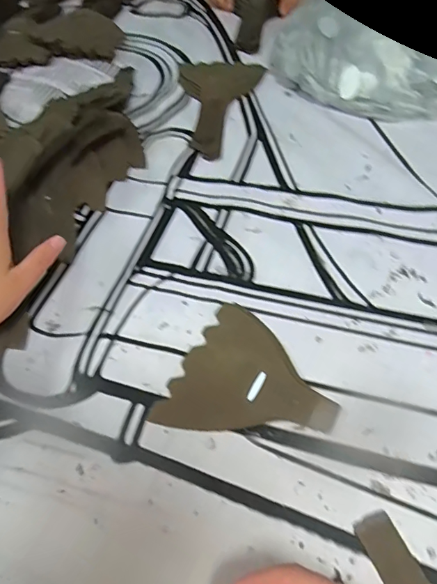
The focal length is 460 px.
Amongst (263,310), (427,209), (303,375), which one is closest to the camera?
(303,375)

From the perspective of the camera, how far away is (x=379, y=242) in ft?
1.716

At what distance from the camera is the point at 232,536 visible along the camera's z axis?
13.62 inches

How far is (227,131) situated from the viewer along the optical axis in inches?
26.43

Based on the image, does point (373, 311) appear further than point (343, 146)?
No

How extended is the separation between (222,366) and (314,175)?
0.979ft

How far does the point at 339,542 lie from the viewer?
341 millimetres

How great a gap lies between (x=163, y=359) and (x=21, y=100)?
601 millimetres

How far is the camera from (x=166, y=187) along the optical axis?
609 millimetres

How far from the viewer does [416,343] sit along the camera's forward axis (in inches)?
17.28

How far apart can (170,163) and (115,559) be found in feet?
1.571

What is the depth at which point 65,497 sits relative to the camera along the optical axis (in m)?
0.371

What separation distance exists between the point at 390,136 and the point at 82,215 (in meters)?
0.422

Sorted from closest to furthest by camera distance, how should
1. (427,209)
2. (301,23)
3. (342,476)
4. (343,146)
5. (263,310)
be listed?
1. (342,476)
2. (263,310)
3. (427,209)
4. (343,146)
5. (301,23)

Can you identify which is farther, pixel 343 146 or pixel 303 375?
pixel 343 146

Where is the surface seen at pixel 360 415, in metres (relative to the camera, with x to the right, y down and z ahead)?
(0.122, 0.105, 0.396)

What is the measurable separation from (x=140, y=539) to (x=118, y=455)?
0.224 ft

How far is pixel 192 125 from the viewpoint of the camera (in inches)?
27.38

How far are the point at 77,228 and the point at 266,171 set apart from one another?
0.252m

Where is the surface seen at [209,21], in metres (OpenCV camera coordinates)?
(-0.018, -0.525, 0.902)

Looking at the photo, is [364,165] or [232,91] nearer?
[364,165]

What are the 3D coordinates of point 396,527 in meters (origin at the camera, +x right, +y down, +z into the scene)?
(0.132, 0.174, 0.343)

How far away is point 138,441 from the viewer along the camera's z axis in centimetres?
39.5
